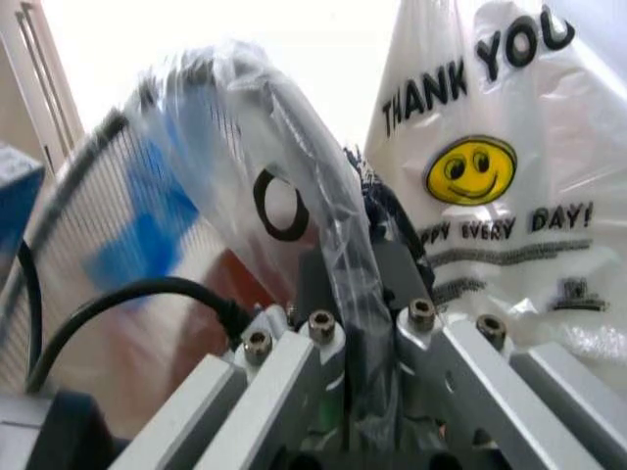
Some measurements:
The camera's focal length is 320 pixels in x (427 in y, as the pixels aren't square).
nearer the camera? the point at <71, 98> or the garbage bag seen at <196, 147>
Answer in a sentence.
Comparing the point at <71, 98> and the garbage bag seen at <196, 147>, the smaller distance from the camera belongs to the garbage bag seen at <196, 147>.
Determine the additional camera distance of the point at <519, 222> over the point at <317, 263>. Answer in a sentence.
Relative to the camera, the point at <519, 222> is deeper than the point at <317, 263> by 22.9 cm.
For the point at <403, 161> and the point at <339, 221>, how much farther from the camera is the first? Answer in a sentence.
Seen from the camera, the point at <403, 161> lies further off than the point at <339, 221> by about 30.2 cm.
